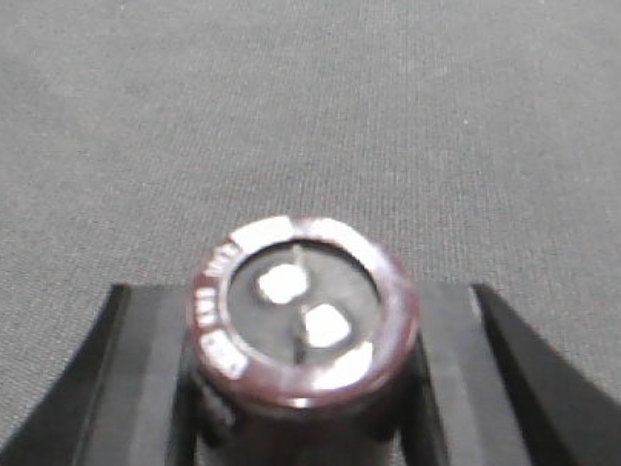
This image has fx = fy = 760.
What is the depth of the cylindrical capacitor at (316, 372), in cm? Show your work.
True span ≈ 2.5 cm
Opposite edges: (195, 372), (406, 372)
Span in pixels = 406 − 195 = 211 px
Distance = focal length × true span ÷ span in pixels = 760 × 2.5 ÷ 211 = 9.0 cm
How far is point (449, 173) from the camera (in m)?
0.35
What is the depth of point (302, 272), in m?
0.10
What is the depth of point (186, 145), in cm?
35.2
